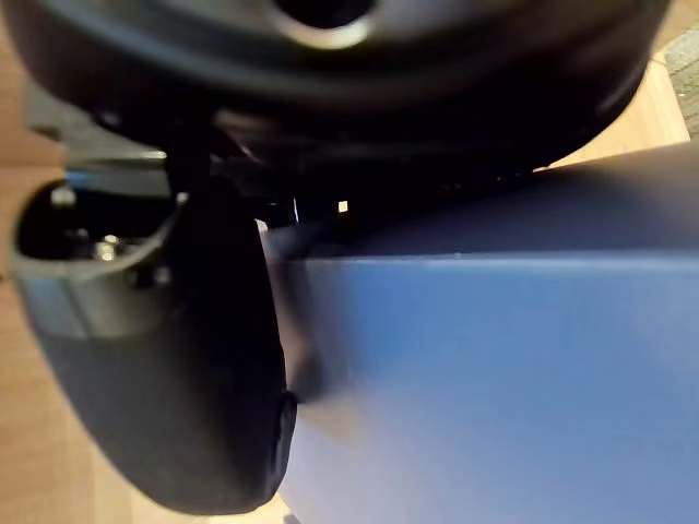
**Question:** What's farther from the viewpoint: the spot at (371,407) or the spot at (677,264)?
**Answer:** the spot at (371,407)

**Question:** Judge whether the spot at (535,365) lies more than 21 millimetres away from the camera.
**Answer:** yes

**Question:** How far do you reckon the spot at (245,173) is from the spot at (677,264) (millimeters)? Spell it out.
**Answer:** sixty-nine millimetres

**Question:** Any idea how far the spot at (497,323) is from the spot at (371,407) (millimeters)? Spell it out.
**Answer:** thirty-eight millimetres

